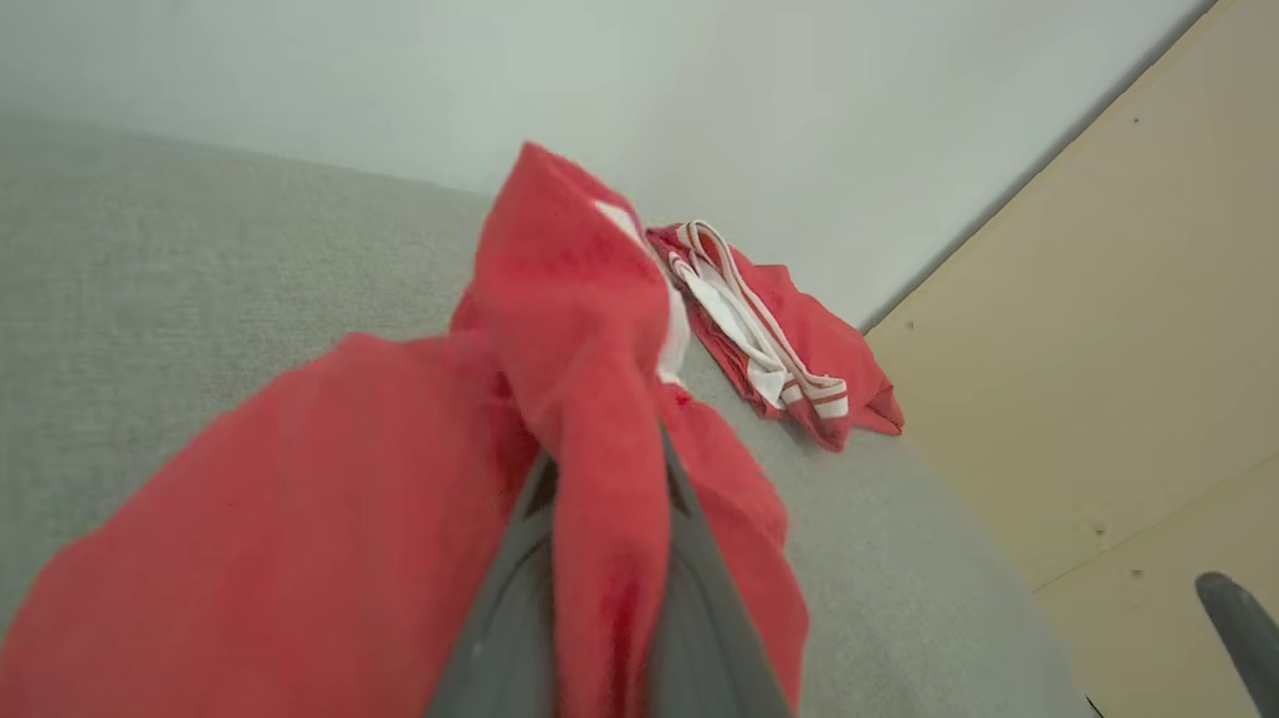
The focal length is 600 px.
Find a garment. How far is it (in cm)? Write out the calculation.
Pixel: (797, 360)
Edge pixels: (693, 221), (849, 429)
Apparent size = √((849 − 693)² + (429 − 221)²) = 260 px
Real size ≈ 16.6 cm
Depth = focal length × real size ÷ apparent size = 600 × 16.6 ÷ 260 = 38.3 cm
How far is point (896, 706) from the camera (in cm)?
26.5
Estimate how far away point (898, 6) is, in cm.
60.7
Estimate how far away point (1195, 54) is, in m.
0.820
